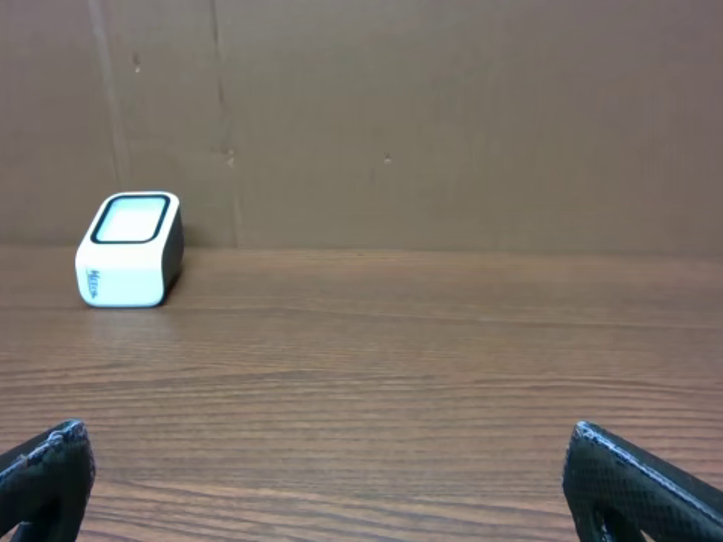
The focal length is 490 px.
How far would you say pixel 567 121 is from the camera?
0.573 metres

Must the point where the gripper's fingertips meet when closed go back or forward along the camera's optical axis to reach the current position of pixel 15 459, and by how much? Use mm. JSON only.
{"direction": "back", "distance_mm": 24}

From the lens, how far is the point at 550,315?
503mm

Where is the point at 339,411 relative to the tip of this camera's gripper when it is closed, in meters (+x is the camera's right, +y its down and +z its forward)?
(-0.010, 0.071, 0.273)

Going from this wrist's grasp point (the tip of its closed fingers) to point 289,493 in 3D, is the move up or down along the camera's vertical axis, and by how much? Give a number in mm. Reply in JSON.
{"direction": "down", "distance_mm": 104}

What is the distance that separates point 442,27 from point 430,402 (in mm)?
396

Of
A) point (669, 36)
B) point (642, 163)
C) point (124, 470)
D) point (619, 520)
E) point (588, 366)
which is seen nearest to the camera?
point (619, 520)

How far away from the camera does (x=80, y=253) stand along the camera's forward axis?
0.478m

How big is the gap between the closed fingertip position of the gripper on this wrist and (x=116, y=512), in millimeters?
260

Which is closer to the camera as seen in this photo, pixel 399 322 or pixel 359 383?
pixel 359 383

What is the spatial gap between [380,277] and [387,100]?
20.5 cm

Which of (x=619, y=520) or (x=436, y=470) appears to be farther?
(x=436, y=470)

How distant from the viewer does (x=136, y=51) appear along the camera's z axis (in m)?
0.547

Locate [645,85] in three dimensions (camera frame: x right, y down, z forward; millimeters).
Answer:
(311, -204, 555)

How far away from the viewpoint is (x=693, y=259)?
629 mm

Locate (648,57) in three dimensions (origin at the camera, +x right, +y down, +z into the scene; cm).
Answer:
(30.8, -22.9, 54.4)

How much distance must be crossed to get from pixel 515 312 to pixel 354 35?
345 millimetres

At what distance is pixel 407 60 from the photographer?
547mm

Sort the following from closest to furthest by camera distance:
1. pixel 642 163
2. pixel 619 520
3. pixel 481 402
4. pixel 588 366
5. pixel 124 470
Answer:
pixel 619 520, pixel 124 470, pixel 481 402, pixel 588 366, pixel 642 163

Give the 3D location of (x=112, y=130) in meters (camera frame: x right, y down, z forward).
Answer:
(-0.312, -0.176, 0.587)

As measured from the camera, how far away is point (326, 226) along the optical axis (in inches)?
24.98

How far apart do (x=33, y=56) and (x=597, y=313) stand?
69.7 centimetres

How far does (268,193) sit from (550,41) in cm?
36.3

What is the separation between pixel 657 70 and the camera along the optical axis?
1.802 ft

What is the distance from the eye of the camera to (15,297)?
512 millimetres

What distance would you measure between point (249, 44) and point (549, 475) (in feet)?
1.672

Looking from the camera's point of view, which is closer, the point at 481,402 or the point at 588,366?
the point at 481,402
